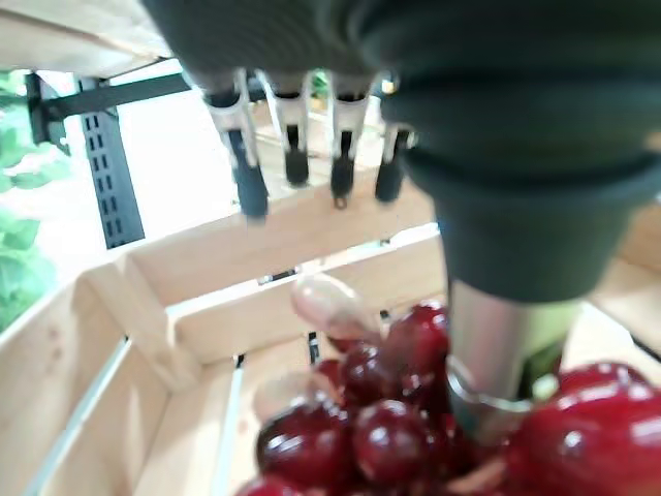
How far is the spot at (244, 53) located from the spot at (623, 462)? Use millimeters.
around 124 millimetres
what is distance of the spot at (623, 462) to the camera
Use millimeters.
around 70 millimetres
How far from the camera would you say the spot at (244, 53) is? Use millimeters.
around 73 millimetres
